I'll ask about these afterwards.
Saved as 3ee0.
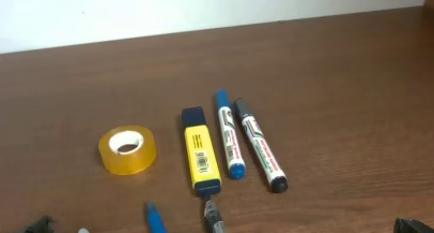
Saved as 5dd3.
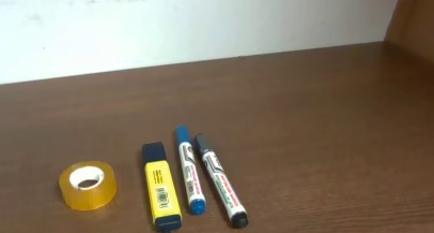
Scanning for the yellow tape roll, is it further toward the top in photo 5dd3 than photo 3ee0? no
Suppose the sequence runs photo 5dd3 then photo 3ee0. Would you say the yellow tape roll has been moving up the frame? yes
